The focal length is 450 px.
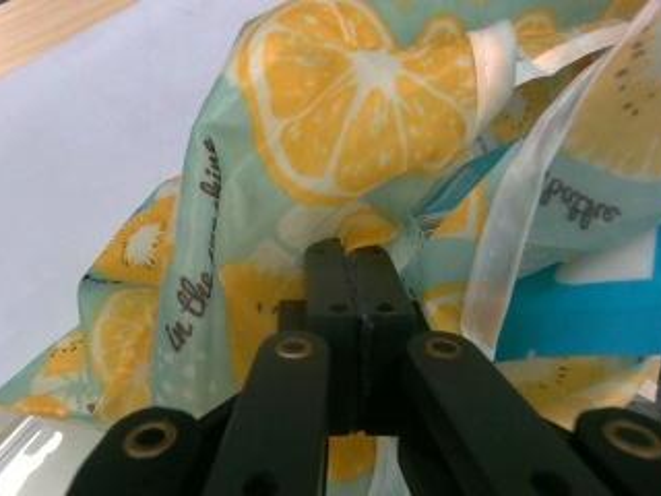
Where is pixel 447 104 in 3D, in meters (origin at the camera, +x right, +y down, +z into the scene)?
(0.024, -0.030, 0.095)

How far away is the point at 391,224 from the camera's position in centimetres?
11.4

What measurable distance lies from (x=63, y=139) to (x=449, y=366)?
317 mm

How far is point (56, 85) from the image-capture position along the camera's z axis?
1.010 ft

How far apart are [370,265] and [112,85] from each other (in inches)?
12.25

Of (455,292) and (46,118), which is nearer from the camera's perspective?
(455,292)

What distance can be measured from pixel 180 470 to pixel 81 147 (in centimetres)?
30.6

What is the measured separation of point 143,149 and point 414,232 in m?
0.26

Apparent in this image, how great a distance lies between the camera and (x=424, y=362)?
0.07 metres

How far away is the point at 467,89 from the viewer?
9.6 cm

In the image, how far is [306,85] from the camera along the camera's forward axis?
9.8 centimetres

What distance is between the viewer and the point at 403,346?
74 mm

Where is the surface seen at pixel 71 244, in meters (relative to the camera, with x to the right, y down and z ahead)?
(-0.163, -0.002, 0.271)

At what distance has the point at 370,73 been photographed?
9.7cm

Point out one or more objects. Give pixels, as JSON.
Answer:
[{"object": "blue packet", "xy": [626, 300]}, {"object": "bag", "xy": [348, 94]}]

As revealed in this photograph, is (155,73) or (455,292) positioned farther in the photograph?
(155,73)

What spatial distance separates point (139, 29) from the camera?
0.35m

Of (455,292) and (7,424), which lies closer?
(455,292)
